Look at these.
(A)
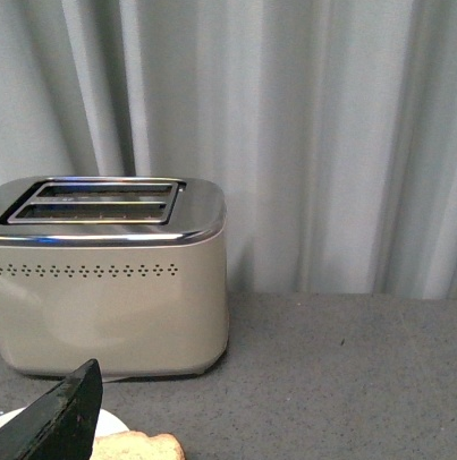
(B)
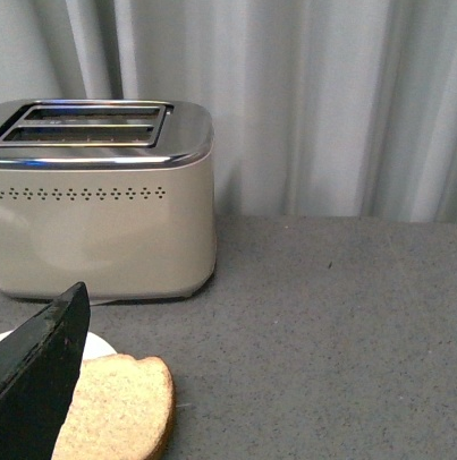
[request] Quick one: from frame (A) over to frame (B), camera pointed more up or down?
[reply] down
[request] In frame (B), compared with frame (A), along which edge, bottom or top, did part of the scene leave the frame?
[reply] top
